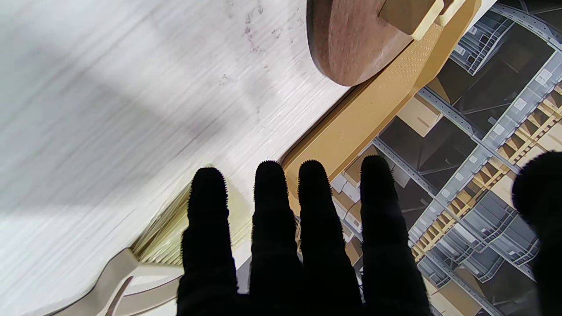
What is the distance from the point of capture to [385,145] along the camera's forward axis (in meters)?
0.598

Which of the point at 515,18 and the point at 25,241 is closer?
the point at 25,241

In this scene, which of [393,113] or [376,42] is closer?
[376,42]

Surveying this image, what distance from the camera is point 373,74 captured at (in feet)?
0.784

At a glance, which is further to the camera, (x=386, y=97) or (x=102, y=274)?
(x=386, y=97)

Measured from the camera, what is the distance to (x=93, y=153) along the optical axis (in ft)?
0.334

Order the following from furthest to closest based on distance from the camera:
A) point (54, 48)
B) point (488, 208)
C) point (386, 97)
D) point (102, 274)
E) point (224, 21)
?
1. point (488, 208)
2. point (386, 97)
3. point (102, 274)
4. point (224, 21)
5. point (54, 48)

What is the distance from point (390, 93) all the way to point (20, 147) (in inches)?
15.80

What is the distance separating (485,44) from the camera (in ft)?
1.788

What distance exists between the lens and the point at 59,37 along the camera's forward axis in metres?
0.071

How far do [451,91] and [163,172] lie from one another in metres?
0.645

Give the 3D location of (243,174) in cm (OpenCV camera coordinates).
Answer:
(-3.7, 1.5, 21.0)

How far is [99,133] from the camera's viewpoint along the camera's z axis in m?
0.098

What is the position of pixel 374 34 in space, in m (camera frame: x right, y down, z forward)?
(0.068, -0.093, 0.182)

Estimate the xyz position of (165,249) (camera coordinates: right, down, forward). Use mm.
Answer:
(-84, 65, 167)

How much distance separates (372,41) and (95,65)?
181 mm

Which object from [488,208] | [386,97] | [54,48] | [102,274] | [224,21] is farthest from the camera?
[488,208]

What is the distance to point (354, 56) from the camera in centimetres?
18.0

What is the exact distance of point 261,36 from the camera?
0.406ft

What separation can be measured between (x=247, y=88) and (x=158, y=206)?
0.095m

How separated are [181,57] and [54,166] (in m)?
0.067

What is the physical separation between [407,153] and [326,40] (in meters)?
0.518

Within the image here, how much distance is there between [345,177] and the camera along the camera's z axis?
1.666 ft
